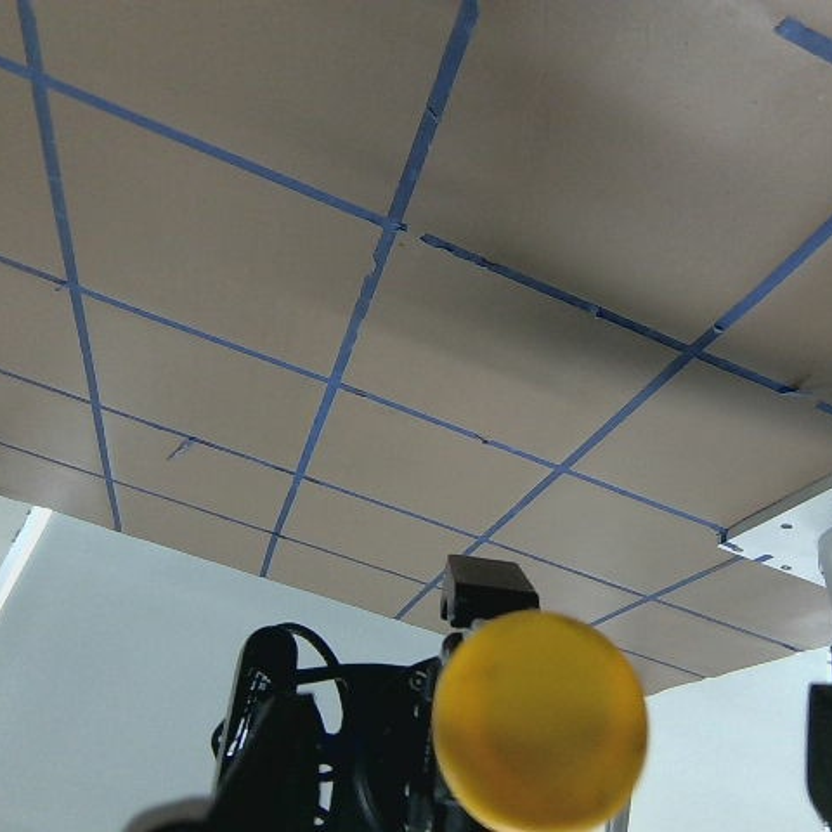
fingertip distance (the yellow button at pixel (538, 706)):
1.9 cm.
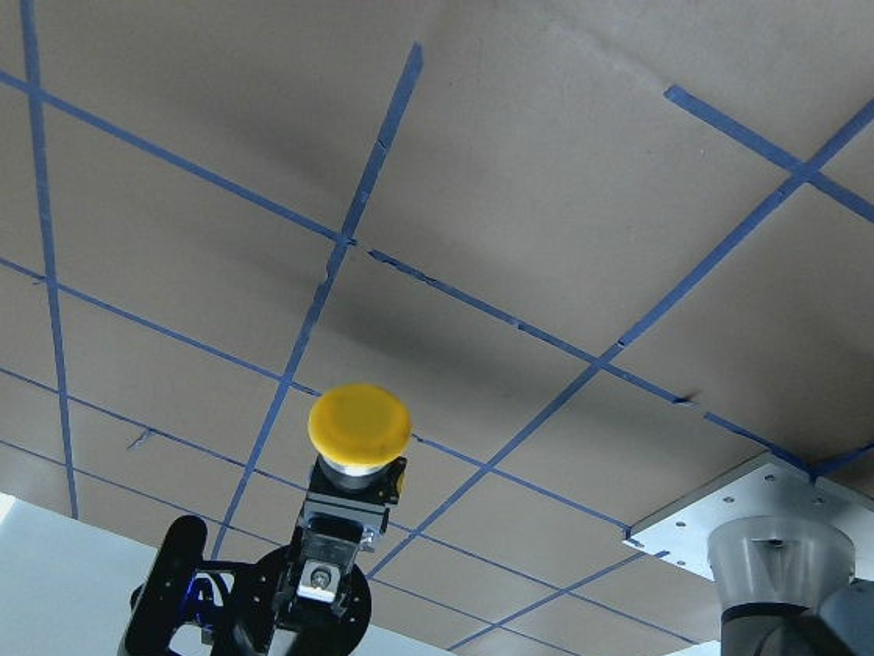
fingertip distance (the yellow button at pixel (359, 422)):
30.9 cm.
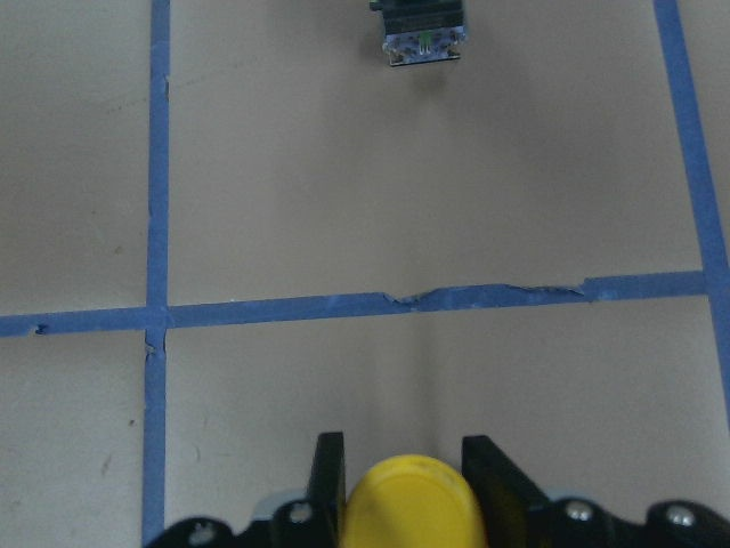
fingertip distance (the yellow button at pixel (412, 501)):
2.3 cm.
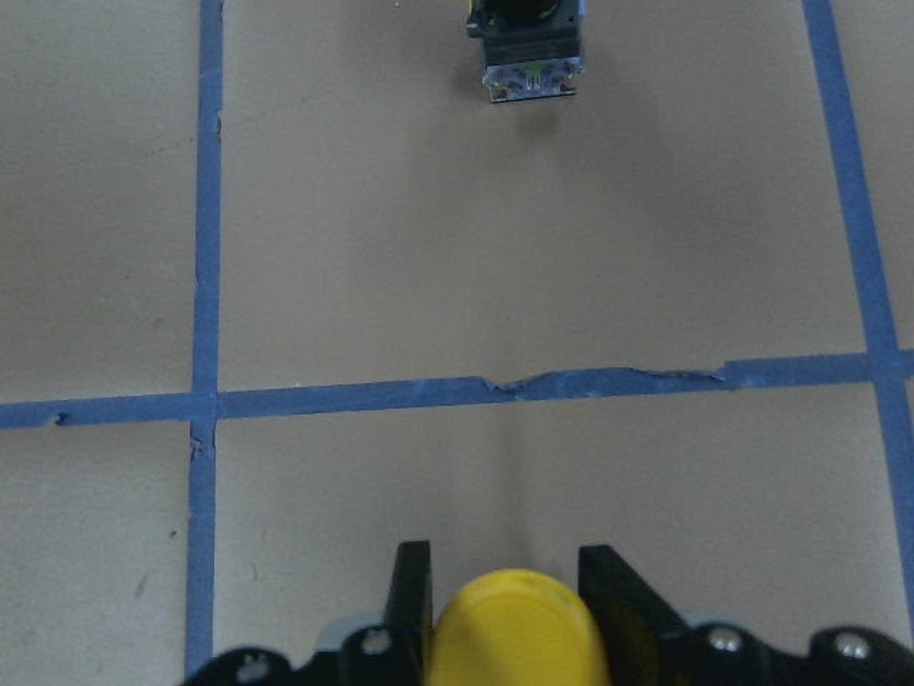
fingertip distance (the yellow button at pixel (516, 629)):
2.2 cm.
